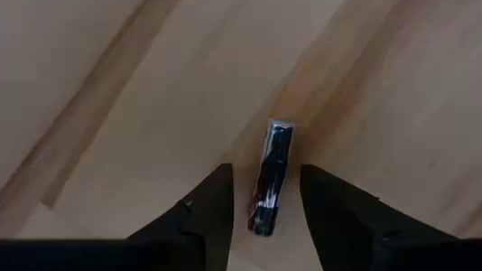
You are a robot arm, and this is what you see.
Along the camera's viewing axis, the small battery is 11 cm out.
